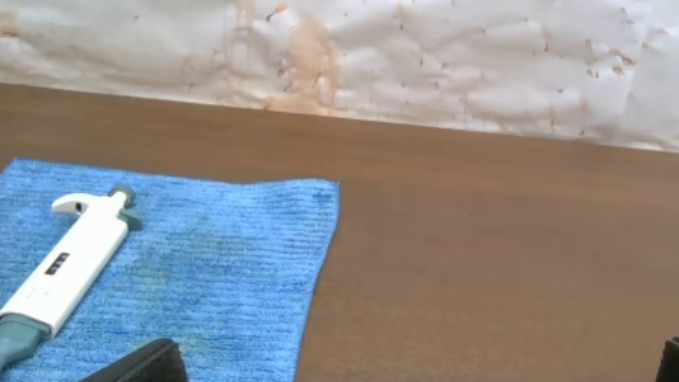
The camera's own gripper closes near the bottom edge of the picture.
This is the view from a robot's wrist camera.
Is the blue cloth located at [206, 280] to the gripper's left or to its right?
left
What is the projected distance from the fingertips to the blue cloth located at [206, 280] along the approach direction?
19.6 centimeters
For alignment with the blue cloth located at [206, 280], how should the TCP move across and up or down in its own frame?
15.6 centimeters left; 13.5 centimeters down
